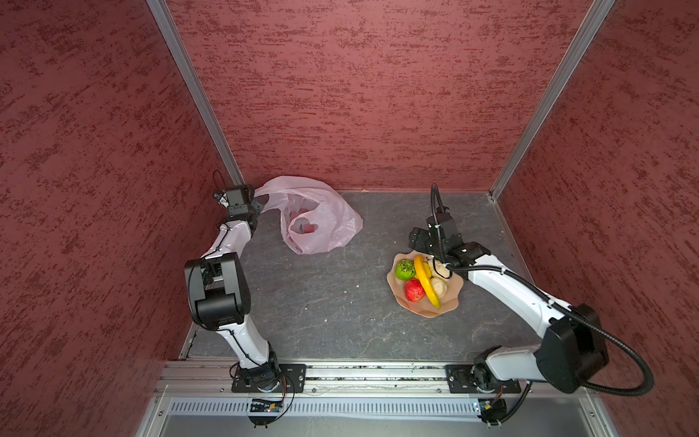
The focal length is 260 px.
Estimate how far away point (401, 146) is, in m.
1.075
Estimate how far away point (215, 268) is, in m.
0.525
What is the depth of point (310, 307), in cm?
88.6
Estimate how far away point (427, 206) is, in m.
1.191
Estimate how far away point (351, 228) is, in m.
1.031
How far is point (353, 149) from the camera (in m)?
1.087
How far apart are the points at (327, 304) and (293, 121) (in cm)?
67.6
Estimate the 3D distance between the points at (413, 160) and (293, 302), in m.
0.740
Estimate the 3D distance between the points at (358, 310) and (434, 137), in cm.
71.4
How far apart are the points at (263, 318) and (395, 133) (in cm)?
81.5
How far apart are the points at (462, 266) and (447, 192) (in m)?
0.712
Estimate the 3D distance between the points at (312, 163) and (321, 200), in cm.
27.7
